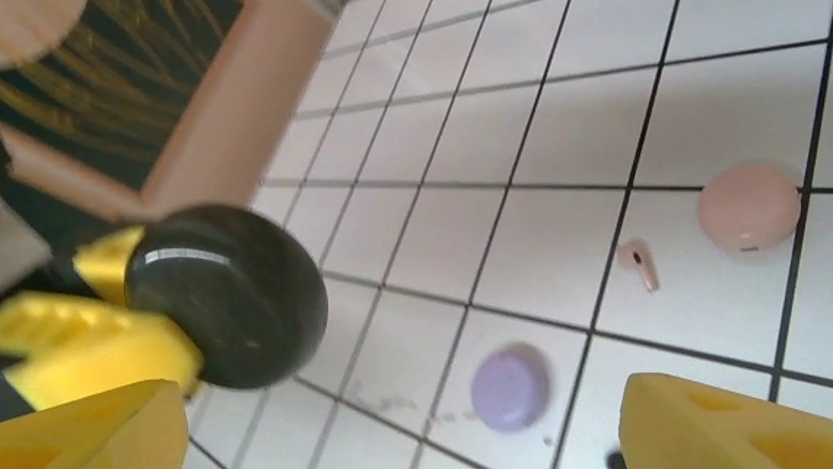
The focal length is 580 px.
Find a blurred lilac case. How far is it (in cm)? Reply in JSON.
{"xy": [511, 389], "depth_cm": 35.5}
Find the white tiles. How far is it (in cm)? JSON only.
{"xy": [550, 145], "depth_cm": 44.9}
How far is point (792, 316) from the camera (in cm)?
28.6
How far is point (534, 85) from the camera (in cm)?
49.3
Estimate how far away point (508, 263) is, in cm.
42.4
